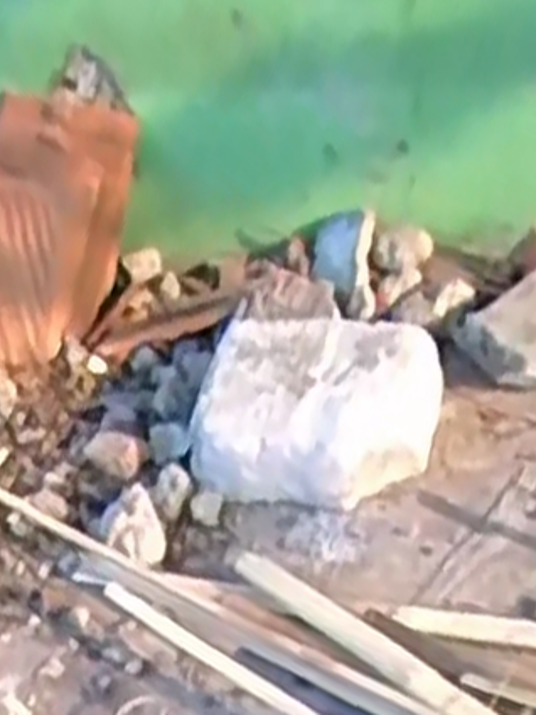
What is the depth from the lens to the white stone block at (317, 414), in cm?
136.1
